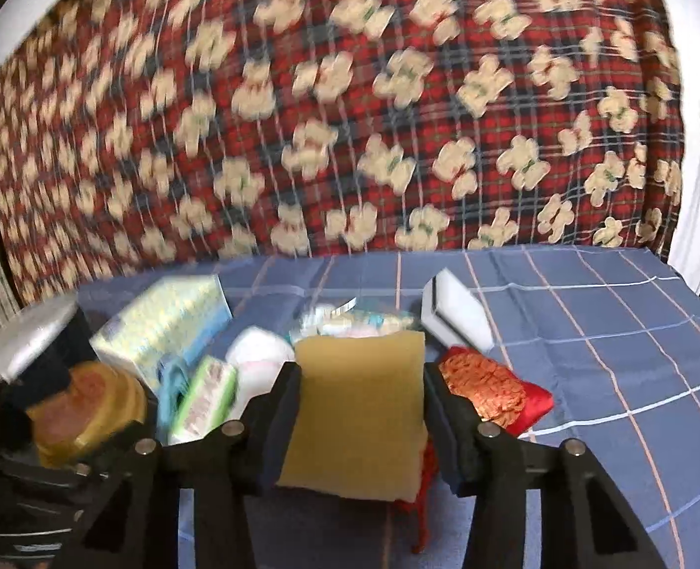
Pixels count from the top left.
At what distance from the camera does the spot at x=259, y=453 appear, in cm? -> 6.7 centimetres
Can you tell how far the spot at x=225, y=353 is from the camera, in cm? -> 27.0 centimetres
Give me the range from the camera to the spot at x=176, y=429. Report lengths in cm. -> 13.5 centimetres
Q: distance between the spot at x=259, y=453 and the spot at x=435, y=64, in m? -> 0.406 metres
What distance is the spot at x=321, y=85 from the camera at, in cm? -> 31.4 centimetres
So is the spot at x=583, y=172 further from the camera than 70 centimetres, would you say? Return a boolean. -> False
